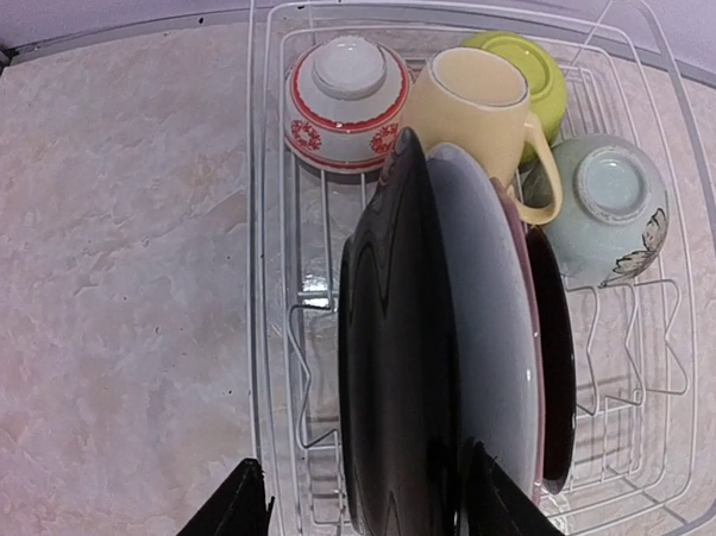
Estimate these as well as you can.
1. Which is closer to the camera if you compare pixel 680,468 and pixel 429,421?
pixel 429,421
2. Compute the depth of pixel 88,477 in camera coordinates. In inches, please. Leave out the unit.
11.0
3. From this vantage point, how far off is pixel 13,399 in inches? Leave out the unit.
11.3
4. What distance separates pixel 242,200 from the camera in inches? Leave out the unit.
12.6
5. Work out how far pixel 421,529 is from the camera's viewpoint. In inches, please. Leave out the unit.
3.3
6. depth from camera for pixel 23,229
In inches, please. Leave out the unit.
12.2
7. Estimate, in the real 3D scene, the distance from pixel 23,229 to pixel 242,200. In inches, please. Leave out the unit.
8.9
